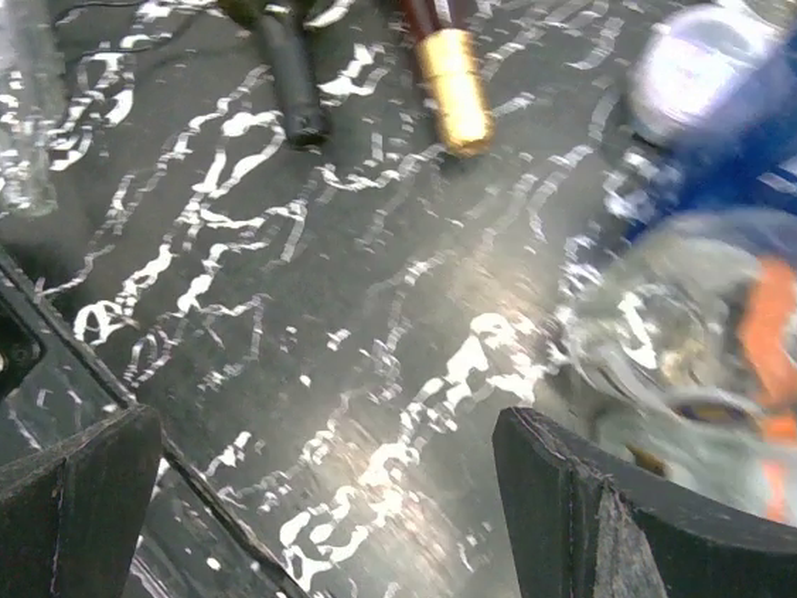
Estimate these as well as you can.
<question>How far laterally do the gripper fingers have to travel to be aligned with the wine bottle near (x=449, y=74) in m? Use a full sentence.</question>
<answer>Compared with the fingertips, the wine bottle near (x=449, y=74) sits off to the side by 0.060 m to the right.</answer>
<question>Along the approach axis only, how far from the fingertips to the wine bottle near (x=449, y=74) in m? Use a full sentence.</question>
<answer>The forward offset of the wine bottle near (x=449, y=74) from the gripper's fingertips along the gripper's pointing direction is 0.249 m.</answer>
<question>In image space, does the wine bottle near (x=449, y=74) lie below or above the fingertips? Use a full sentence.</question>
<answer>In the image, the wine bottle near (x=449, y=74) is above the fingertips.</answer>
